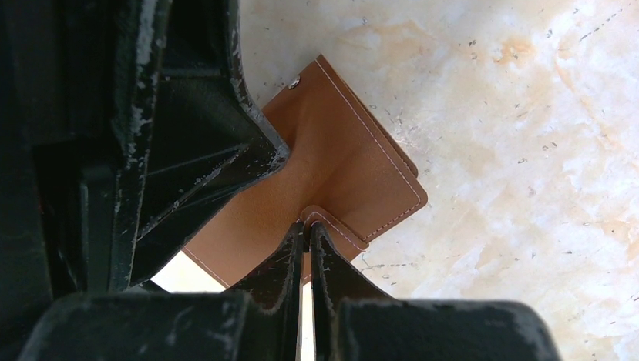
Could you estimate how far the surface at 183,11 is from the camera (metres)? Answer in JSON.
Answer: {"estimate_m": 0.049}
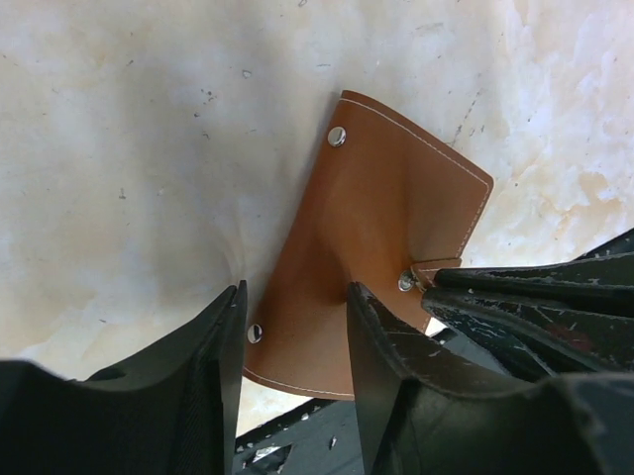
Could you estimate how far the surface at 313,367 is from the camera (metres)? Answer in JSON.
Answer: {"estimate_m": 0.167}
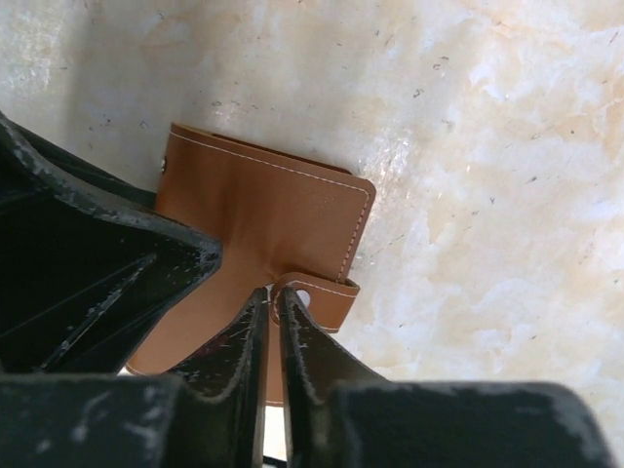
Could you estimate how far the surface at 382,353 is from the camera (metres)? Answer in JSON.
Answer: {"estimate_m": 0.197}
